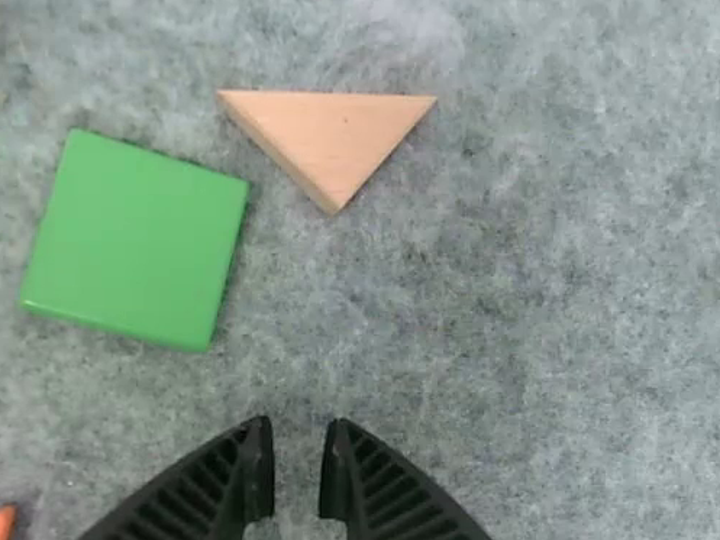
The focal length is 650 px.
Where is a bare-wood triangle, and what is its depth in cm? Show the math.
Pixel: (328, 132)
Endpoints: (322, 208), (326, 93)
Size in pixels = √((326 - 322)² + (208 - 93)²) = 115 px
Physical size ≈ 2.3 cm
Distance = focal length × physical size / size in pixels = 650 × 2.3 / 115 = 13.0 cm
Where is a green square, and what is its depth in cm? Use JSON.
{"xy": [134, 241], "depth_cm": 12.0}
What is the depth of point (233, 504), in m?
0.10
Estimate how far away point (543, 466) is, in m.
0.15
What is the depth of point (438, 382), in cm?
14.3
